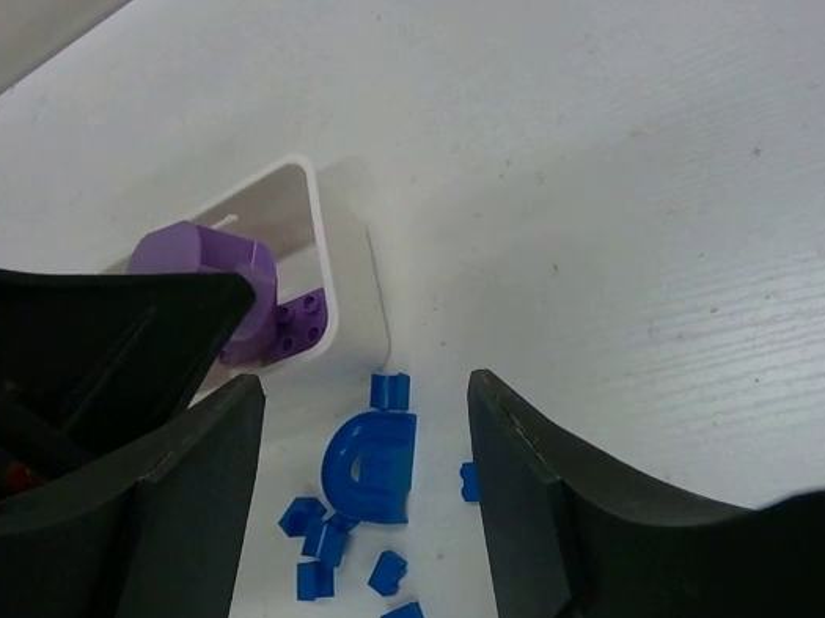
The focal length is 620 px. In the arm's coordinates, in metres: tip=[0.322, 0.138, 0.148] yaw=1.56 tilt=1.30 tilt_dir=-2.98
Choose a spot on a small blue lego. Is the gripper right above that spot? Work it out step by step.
Small blue lego: pixel (392, 566)
Where the gripper would land: (541, 450)
Offset right in the image ≈ -0.068 m
Offset up in the image ≈ -0.044 m
Image right, in the arm's axes = (cos(yaw), sin(yaw)) = (cos(1.56), sin(1.56)) = (0.011, 1.000)
Image up, in the arm's axes = (-sin(yaw), cos(yaw)) = (-1.000, 0.011)
Move = offset right × image right + offset up × image up = -0.068 × (0.011, 1.000) + (-0.044) × (-1.000, 0.011) = (0.043, -0.068) m
New position = tip + move = (0.322, 0.138) + (0.043, -0.068) = (0.365, 0.070) m
Length of the move = √(0.043² + (-0.068)²) = 0.080 m
Lined up (within 0.02 m)? 0.080 ≥ 0.02, so no
